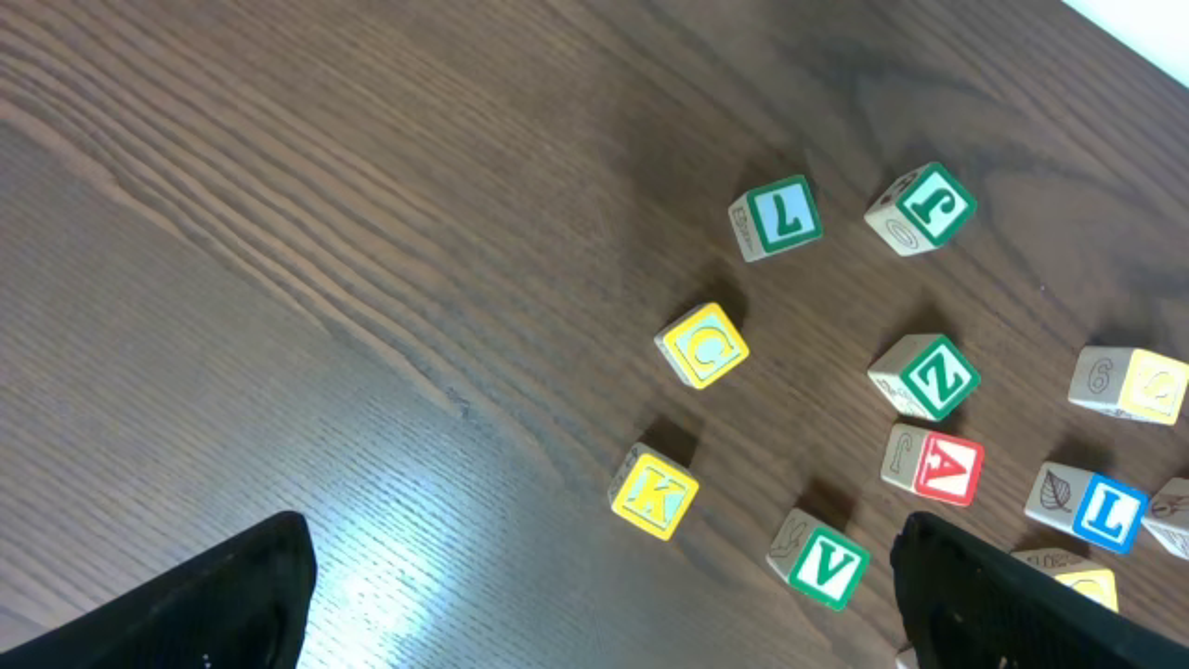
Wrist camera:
If every pixel's x is replaced by image width minus x, does the yellow-faced cube at (699, 342) then sit to the left or right of the light-wood cube at (1128, 381)?
=> Right
Suppose the picture is mirrored top-to-bottom. Is the yellow-faced cube at (699, 342) then to the right or left of the light-wood cube at (1128, 381)?
=> Left
